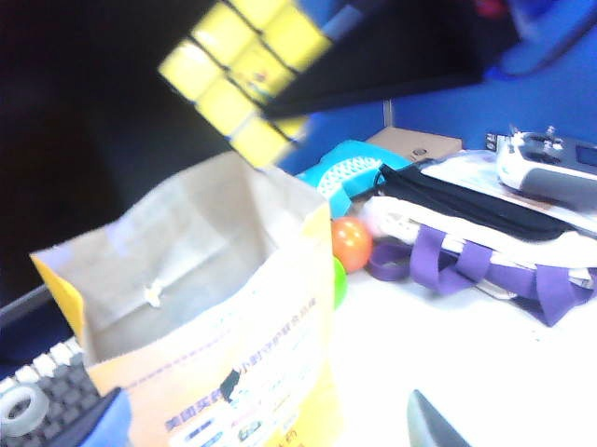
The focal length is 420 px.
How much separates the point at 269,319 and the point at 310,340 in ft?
0.207

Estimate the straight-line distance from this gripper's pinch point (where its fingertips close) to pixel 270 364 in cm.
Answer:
17.8

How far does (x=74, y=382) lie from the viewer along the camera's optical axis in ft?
1.467

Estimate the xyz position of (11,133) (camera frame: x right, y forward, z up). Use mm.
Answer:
(-224, 323, 69)

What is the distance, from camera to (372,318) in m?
0.521

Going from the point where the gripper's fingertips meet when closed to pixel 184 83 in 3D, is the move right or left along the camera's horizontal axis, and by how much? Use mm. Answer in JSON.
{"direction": "left", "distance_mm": 41}

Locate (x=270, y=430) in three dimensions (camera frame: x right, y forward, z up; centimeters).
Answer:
(-2.6, 30.3, -14.7)

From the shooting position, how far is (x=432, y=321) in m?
0.501

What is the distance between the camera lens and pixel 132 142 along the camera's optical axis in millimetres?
398

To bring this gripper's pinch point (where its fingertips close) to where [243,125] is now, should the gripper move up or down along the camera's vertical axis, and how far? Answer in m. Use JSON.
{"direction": "up", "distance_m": 0.078}

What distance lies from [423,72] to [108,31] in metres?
0.307

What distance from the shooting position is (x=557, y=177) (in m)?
0.563

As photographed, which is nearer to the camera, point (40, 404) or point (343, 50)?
point (343, 50)

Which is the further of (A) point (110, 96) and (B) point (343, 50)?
(A) point (110, 96)

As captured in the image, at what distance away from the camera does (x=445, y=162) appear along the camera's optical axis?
0.698 meters

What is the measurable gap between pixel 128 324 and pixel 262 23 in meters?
0.201

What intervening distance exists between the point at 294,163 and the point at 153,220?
514 millimetres

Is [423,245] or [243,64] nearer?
[243,64]

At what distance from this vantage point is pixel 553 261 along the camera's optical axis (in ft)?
1.589

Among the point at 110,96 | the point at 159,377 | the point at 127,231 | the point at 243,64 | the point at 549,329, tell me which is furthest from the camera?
the point at 549,329

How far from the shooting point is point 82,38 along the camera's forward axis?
0.340 meters

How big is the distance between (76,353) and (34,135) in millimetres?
263

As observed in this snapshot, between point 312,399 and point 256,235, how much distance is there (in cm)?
15.5

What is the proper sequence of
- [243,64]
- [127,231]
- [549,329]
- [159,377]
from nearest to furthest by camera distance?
[243,64] < [159,377] < [127,231] < [549,329]

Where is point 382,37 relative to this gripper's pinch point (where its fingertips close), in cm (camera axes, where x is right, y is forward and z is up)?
(3.6, 5.6, 10.4)

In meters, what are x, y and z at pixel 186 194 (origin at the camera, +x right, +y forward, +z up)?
(-0.080, 0.281, 0.020)

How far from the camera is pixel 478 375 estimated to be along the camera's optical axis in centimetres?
43.5
